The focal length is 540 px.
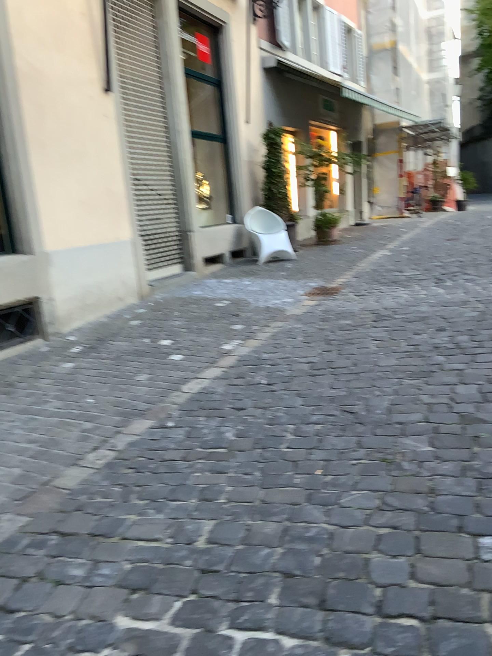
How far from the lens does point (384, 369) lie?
3377 mm

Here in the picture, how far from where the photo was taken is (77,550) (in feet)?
6.84

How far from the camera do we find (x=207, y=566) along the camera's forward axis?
1876mm

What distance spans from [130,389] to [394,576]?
236cm

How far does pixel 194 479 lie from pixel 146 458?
0.38m

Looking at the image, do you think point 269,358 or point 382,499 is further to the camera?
point 269,358

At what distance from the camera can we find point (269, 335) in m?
4.50

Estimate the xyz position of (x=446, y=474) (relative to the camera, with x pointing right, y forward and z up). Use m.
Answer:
(0.80, 2.18, -0.61)

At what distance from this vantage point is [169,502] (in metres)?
2.32

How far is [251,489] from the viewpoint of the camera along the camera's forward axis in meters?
2.31

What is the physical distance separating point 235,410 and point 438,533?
151 centimetres

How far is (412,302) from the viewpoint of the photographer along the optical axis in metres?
4.91

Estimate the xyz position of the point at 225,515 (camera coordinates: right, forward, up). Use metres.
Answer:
(-0.08, 2.15, -0.77)

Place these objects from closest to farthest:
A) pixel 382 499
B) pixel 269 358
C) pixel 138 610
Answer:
pixel 138 610 < pixel 382 499 < pixel 269 358

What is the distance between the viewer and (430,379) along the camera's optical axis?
312 centimetres

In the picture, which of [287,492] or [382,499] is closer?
[382,499]

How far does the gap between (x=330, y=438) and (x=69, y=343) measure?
290 centimetres

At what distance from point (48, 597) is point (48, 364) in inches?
104

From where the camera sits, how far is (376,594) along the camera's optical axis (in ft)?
5.33

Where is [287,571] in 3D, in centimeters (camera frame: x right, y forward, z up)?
(14, 178, -82)

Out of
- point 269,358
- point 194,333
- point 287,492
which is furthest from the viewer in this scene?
point 194,333

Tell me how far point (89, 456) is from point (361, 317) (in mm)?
2645
